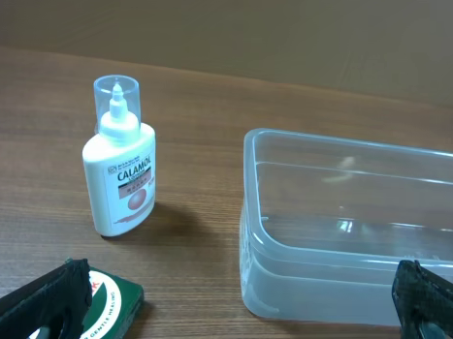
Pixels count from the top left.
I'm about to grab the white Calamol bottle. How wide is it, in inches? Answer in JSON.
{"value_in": 2.1}
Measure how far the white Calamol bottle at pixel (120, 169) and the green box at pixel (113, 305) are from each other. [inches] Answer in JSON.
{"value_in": 3.7}
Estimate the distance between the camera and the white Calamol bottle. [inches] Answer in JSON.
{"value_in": 9.3}
